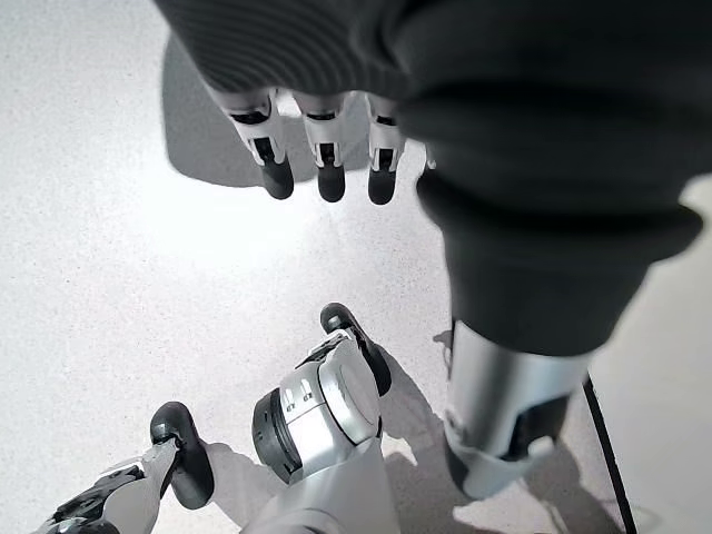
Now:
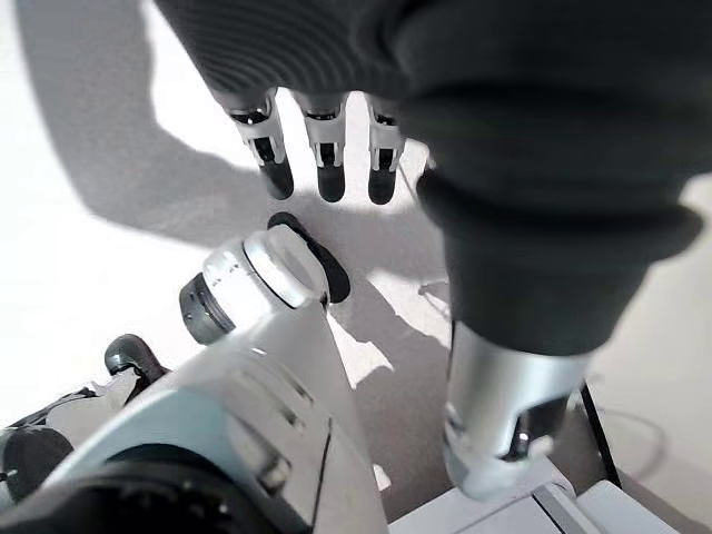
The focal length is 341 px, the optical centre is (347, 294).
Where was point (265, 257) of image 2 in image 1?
[338, 393]
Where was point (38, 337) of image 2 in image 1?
[94, 392]
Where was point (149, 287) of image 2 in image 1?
[202, 357]
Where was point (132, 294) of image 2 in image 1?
[186, 361]
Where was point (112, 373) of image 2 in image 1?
[155, 442]
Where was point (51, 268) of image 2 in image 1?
[121, 330]
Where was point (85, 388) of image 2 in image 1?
[135, 467]
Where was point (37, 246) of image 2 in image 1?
[113, 308]
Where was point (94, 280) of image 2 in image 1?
[155, 345]
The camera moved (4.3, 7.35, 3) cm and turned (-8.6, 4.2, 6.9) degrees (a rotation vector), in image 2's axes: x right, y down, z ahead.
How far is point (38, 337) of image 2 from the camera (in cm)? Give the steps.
In image 1: (94, 392)
Lens distortion: too large to triangulate
Estimated depth ≈ 65.5 cm
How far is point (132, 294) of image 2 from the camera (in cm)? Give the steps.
In image 1: (186, 361)
Lens distortion: small
With the camera's turn undone = (186, 361) rotated by (8.6, -4.2, -6.9) degrees = (165, 331)
Disparity in y = 331 − 294 = 37 px
Pixels from centre = 331 − 294 = 37 px
Depth = (focal length × move down − pixels from centre × move ahead) / disparity = (341 × 7.35 − 37 × 3) / 37 = (2506.35 − 111) / 37 = 2395.35 / 37 = 64.7 cm
